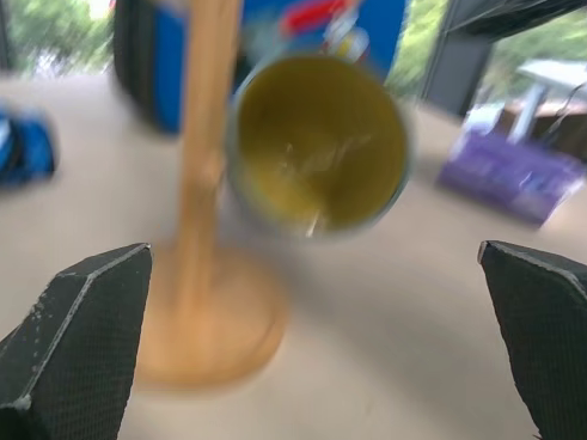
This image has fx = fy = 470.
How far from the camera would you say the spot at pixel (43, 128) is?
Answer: 37.8 centimetres
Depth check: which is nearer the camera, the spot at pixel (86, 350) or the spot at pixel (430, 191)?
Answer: the spot at pixel (86, 350)
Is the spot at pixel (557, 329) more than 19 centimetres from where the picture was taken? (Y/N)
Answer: N
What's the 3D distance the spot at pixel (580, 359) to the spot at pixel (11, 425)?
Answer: 7.9 centimetres
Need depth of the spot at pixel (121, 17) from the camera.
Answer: 50.0 centimetres
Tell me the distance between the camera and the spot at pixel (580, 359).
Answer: 7.2 centimetres
